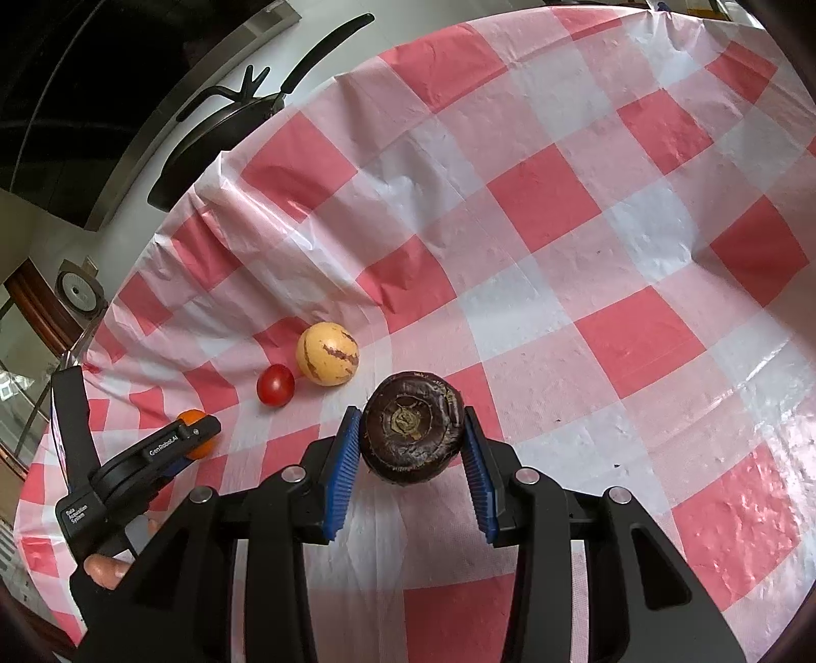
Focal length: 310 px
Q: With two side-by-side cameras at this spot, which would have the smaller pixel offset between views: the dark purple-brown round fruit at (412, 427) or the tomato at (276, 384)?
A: The tomato
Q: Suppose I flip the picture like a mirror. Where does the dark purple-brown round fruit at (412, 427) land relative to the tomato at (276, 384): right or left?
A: Left
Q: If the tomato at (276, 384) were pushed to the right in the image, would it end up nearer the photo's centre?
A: Yes
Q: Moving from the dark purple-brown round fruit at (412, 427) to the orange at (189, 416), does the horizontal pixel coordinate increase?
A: No
